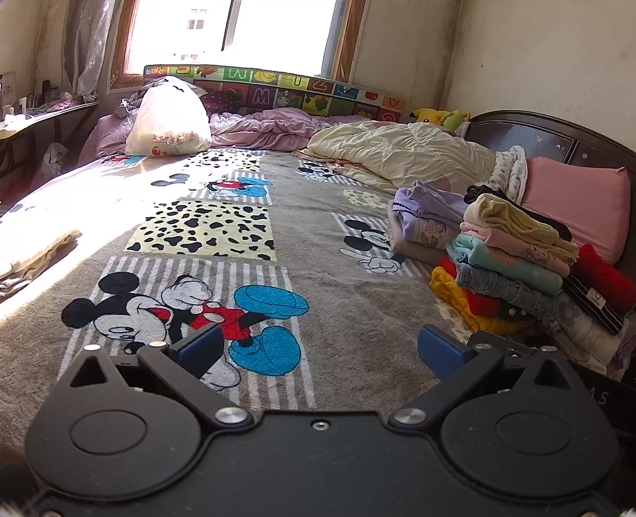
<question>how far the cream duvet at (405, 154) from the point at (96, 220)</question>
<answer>103.5 cm</answer>
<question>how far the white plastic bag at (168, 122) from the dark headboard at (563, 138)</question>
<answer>168.8 cm</answer>
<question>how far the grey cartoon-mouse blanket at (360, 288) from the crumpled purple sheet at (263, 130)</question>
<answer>111.2 cm</answer>
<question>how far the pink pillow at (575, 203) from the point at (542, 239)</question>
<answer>66.5 cm</answer>
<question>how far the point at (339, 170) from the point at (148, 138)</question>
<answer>81.0 cm</answer>
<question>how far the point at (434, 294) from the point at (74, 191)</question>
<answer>100.8 cm</answer>
